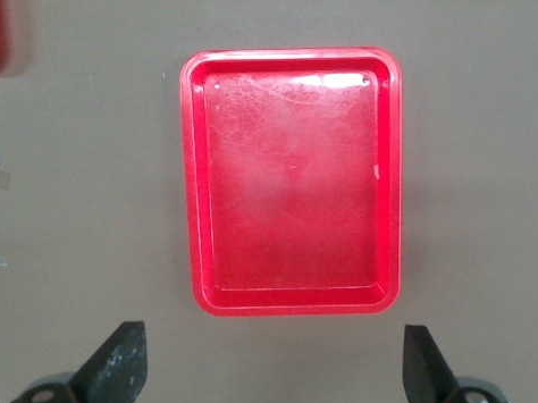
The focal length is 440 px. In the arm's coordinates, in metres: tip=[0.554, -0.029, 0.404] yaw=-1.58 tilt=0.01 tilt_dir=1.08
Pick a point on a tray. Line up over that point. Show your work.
Tray: pixel (291, 182)
Where the gripper would land: (300, 185)
Gap right in the image ≈ -0.012 m
Gap up in the image ≈ 0.005 m
Image right, in the arm's axes = (cos(yaw), sin(yaw)) = (cos(-1.58), sin(-1.58)) = (-0.009, -1.000)
Image up, in the arm's axes = (-sin(yaw), cos(yaw)) = (1.000, -0.009)
Move = gap right × image right + gap up × image up = -0.012 × (-0.009, -1.000) + 0.005 × (1.000, -0.009) = (0.005, 0.012) m
Target = tip + move = (0.554, -0.029) + (0.005, 0.012) = (0.559, -0.017) m
Distance to move = √(0.005² + 0.012²) = 0.013 m
Lined up before moving (within 0.02 m)? 0.013 < 0.02, so yes
